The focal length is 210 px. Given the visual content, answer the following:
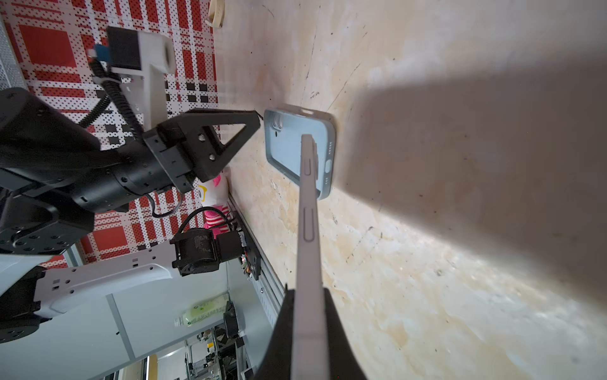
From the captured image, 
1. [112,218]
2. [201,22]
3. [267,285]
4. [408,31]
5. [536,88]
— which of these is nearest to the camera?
[536,88]

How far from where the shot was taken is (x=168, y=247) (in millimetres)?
430

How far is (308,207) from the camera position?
0.087 metres

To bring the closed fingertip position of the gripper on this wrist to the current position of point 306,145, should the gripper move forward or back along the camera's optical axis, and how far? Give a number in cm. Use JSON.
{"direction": "forward", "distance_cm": 3.6}

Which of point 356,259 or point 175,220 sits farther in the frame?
point 175,220

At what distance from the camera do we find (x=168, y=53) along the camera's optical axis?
212mm

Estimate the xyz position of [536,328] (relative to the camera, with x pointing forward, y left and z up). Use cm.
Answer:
(9.3, -10.1, -5.9)

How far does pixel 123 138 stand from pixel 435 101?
755 millimetres

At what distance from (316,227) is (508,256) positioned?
9.3cm

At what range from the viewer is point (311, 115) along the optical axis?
21.9 cm

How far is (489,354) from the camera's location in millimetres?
110

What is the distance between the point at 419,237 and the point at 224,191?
1.886 feet

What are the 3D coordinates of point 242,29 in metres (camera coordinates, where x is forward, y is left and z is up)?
(0.364, 0.112, 0.251)

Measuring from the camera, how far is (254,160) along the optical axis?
0.402 m

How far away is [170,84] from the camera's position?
0.605 m

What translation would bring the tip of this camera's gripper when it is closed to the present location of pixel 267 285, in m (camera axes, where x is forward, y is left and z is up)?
(0.334, 0.079, -0.138)

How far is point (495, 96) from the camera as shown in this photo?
9.4 cm

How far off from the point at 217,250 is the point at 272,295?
15.8cm

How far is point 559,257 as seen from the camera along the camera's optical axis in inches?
3.32

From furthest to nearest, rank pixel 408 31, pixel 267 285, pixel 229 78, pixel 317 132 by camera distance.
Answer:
pixel 229 78
pixel 267 285
pixel 317 132
pixel 408 31

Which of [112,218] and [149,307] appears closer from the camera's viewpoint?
[112,218]

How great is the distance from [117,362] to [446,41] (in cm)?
131.4

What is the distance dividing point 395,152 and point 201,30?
70.0 cm

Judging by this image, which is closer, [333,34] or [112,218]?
[333,34]

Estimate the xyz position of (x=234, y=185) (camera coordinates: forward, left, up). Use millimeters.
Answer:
(578, 199, 1)

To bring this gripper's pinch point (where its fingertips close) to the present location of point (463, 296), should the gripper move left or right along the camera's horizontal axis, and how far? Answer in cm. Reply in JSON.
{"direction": "right", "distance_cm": 8.7}

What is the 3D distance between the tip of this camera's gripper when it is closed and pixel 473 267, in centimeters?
9.0
